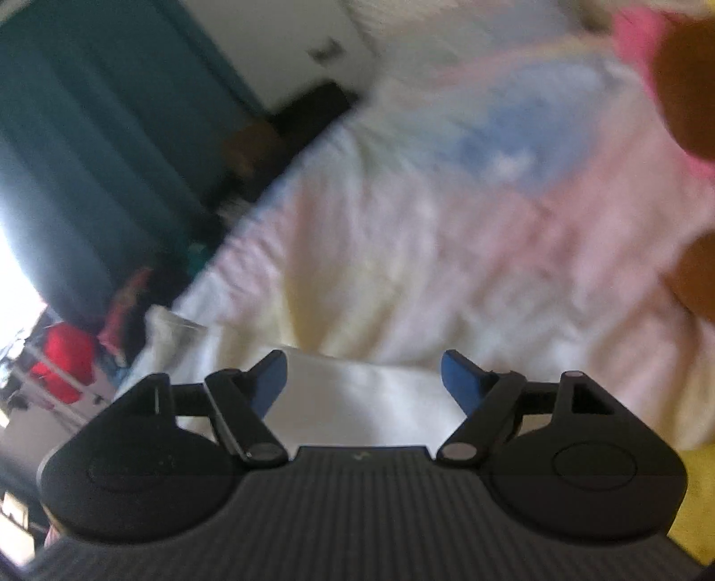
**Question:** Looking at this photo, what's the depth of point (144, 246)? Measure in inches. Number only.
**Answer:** 53.0

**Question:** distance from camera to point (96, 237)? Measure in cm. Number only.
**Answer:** 116.9

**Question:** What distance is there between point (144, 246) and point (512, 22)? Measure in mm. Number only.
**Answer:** 1685

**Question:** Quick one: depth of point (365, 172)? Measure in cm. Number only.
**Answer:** 56.8

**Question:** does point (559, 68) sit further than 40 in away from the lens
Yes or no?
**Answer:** No.

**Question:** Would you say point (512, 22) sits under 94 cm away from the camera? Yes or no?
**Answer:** Yes.

